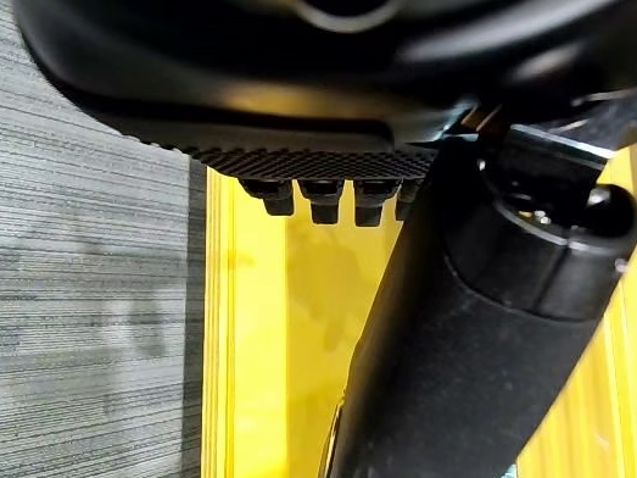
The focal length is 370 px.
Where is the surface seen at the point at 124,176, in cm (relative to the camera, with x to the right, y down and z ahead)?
(-29.3, -9.4, 60.4)

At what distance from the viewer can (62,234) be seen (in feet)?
1.80

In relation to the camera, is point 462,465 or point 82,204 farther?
point 82,204

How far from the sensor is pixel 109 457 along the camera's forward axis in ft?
1.77

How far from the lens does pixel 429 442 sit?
0.07 metres

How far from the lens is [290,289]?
51.3cm

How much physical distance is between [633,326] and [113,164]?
647 mm

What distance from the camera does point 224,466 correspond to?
446 millimetres

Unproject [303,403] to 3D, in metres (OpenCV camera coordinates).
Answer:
(-0.018, 0.221, 0.500)

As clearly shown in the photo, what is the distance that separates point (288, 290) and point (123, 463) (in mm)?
340

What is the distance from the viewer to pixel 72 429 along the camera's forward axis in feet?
1.72

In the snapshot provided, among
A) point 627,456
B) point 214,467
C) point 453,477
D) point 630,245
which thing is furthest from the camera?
point 214,467

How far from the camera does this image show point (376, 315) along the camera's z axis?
71 mm

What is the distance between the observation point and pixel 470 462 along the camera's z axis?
0.224 ft

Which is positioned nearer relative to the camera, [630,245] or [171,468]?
[630,245]

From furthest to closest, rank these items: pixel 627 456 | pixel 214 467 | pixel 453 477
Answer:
pixel 214 467 > pixel 627 456 > pixel 453 477

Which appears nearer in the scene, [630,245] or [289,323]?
[630,245]

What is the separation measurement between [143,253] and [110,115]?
590 millimetres

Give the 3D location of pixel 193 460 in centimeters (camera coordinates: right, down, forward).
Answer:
(-19.3, 34.6, 59.8)

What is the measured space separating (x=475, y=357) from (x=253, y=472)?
0.49 metres

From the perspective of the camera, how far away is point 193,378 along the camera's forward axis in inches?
24.21

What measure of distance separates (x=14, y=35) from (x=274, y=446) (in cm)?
65.5

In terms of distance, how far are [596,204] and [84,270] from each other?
62.4cm
